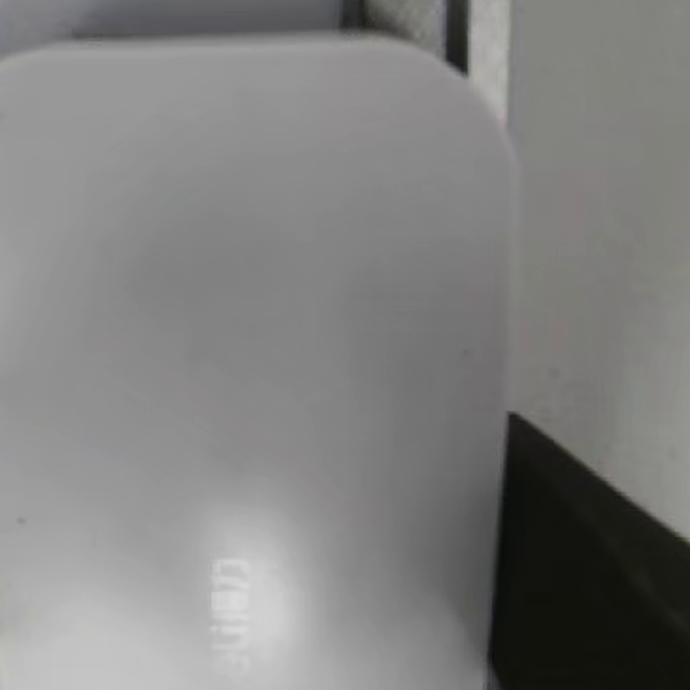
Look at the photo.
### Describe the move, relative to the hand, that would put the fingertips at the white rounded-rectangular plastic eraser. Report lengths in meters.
0.00 m left, 0.02 m up, 0.01 m back

